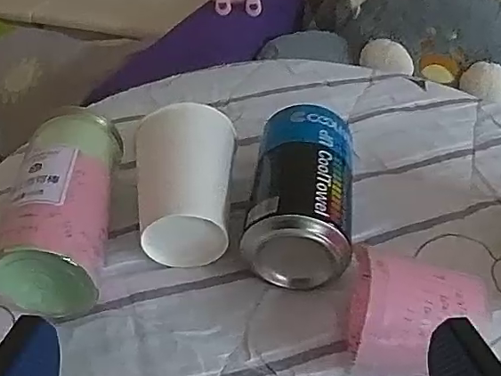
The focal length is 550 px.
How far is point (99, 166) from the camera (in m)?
0.34
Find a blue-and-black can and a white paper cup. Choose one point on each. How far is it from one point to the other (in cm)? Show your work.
Blue-and-black can: pixel (298, 215), depth ≈ 29.4 cm
White paper cup: pixel (185, 146), depth ≈ 33.6 cm
Difference across the image ≈ 7.6 cm
Depth difference = 33.6 − 29.4 = 4.2 cm
Total distance = √(difference across the image² + depth difference²) = √(7.6² + 4.2²) = 8.7 cm
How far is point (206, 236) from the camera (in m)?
0.32
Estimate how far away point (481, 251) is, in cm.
34.1
